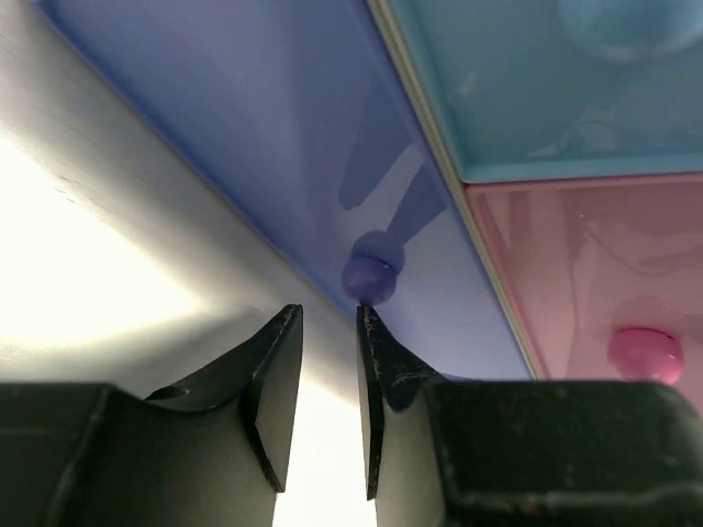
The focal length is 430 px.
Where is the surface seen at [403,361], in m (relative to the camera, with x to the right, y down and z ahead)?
(0.013, 0.020, 0.093)

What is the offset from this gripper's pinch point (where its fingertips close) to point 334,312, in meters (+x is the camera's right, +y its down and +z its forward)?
(0.001, 0.004, 0.050)

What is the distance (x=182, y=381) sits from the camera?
0.268 ft

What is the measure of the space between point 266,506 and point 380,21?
0.098 m

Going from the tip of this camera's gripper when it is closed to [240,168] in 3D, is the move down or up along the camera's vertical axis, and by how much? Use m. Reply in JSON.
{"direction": "up", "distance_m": 0.046}

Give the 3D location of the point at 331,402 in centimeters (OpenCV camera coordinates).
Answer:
(-0.6, 6.3, 20.0)

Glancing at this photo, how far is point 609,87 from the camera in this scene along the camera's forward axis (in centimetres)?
7.2

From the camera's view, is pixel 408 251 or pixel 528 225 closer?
pixel 528 225

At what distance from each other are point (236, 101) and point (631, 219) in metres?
0.094

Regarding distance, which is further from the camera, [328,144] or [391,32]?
[328,144]

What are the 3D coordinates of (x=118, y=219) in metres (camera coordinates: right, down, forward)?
(-0.062, -0.013, 0.118)

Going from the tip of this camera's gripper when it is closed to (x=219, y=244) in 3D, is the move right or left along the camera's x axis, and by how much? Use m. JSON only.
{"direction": "left", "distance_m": 0.037}

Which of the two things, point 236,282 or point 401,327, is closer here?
point 236,282

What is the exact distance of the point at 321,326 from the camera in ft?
0.631

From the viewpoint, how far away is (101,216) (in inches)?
4.50

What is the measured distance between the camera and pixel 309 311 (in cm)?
18.5

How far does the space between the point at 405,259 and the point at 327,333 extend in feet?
0.245

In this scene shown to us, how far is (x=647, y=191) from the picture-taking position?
0.280ft

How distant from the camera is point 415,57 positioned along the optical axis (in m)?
0.079

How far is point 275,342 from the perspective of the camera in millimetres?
105

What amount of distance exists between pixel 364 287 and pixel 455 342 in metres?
0.055

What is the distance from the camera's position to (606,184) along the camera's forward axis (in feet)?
0.283

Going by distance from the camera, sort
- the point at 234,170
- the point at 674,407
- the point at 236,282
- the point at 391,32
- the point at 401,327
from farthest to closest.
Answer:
the point at 401,327 > the point at 236,282 > the point at 234,170 > the point at 391,32 > the point at 674,407

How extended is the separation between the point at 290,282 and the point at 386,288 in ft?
0.162

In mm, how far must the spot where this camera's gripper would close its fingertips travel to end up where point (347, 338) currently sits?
63

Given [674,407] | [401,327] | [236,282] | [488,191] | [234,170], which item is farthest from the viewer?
[401,327]

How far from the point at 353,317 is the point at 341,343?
0.020m
